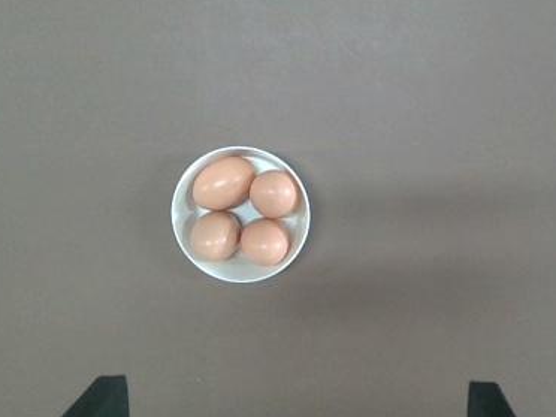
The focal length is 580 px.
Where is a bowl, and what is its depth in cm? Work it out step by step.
Location: (236, 269)
Endpoints: (172, 214), (310, 214)
Size in pixels = 310 - 172 = 138 px
Physical size ≈ 12.1 cm
Depth = focal length × physical size / size in pixels = 580 × 12.1 / 138 = 50.9 cm
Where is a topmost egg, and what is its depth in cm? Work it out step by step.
Location: (223, 184)
Endpoints: (195, 198), (252, 169)
Size in pixels = √((252 - 195)² + (198 - 169)²) = 64 px
Physical size ≈ 5.6 cm
Depth = focal length × physical size / size in pixels = 580 × 5.6 / 64 = 50.8 cm
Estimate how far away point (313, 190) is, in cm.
54.4
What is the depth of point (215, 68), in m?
0.53
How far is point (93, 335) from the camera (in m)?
0.56
